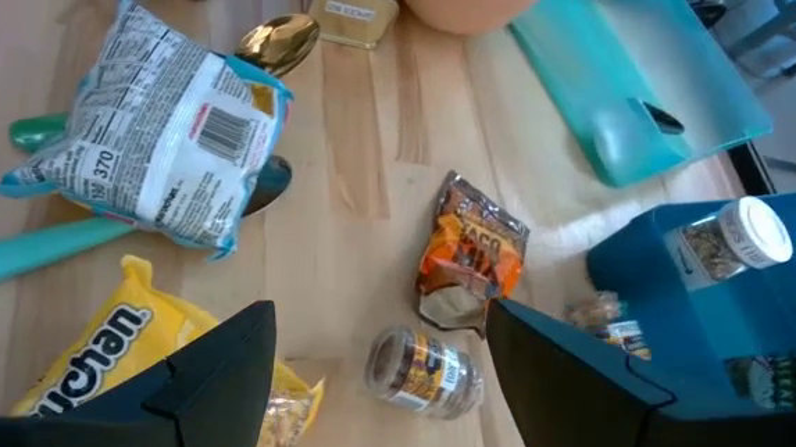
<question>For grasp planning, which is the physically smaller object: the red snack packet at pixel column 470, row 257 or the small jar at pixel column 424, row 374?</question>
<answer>The small jar</answer>
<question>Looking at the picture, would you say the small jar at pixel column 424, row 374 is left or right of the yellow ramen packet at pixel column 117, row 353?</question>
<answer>Right</answer>
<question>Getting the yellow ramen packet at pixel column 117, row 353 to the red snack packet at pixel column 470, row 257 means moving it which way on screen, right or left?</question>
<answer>Right</answer>
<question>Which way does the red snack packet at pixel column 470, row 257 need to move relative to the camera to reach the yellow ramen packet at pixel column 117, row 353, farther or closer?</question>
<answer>Closer</answer>
